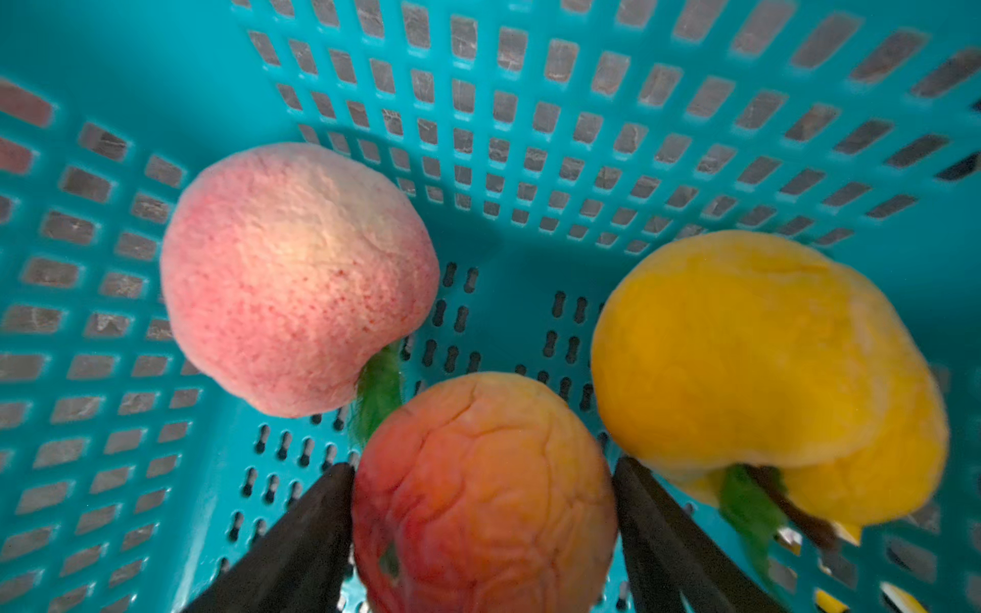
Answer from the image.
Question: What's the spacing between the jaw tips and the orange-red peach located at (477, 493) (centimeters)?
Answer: Roughly 2.7cm.

